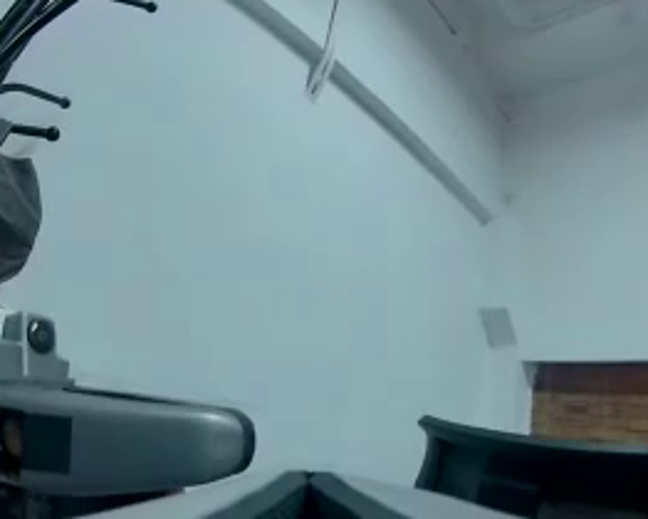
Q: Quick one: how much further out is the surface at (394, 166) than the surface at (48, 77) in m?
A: 0.84 m
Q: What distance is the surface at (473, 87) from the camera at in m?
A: 2.17 m
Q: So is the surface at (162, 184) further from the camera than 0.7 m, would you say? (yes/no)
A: Yes
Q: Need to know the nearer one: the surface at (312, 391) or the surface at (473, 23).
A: The surface at (312, 391)
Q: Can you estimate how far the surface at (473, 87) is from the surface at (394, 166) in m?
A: 1.14 m
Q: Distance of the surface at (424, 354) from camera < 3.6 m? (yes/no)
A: Yes
